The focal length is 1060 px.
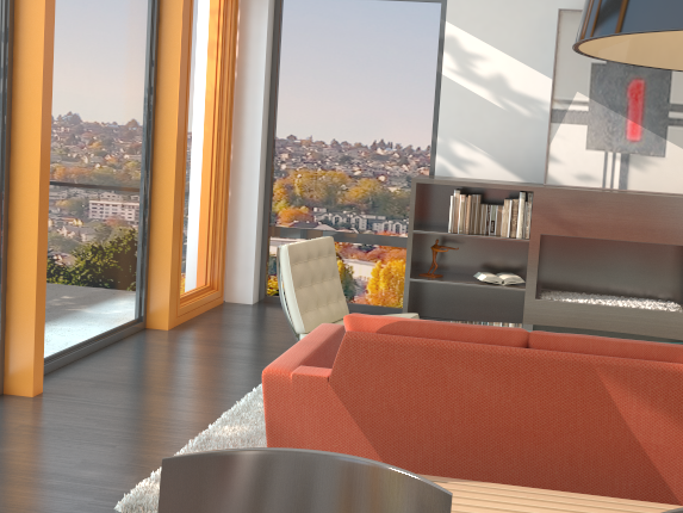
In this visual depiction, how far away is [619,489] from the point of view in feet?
12.0

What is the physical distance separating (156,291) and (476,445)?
4.17 meters

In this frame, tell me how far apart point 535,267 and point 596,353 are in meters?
4.12

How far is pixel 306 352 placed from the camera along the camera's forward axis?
13.5 ft

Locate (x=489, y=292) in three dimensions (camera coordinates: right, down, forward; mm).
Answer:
(1164, 286, 8289)

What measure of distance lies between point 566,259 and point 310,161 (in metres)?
2.31

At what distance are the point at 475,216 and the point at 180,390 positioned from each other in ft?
9.51

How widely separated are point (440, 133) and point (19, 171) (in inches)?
151

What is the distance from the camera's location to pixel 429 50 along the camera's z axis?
840 cm

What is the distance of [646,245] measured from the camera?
7.51 m

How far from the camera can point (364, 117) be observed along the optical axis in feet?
28.1

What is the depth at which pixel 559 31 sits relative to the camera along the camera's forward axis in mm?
7950

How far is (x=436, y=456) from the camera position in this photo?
375 centimetres

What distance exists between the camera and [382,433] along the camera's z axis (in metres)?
3.77

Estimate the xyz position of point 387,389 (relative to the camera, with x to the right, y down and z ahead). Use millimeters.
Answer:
(164, 466, 3713)

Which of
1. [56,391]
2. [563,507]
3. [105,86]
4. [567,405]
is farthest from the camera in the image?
[105,86]

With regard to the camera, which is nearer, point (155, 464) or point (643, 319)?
point (155, 464)

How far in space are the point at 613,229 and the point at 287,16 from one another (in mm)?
3154

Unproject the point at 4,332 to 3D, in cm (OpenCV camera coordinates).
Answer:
(-175, 39, 556)

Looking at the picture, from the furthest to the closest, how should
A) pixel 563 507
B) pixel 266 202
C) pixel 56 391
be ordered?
pixel 266 202
pixel 56 391
pixel 563 507

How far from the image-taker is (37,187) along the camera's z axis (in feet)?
17.9

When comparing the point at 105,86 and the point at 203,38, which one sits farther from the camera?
the point at 203,38

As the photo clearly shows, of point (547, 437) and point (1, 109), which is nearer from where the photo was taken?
point (547, 437)
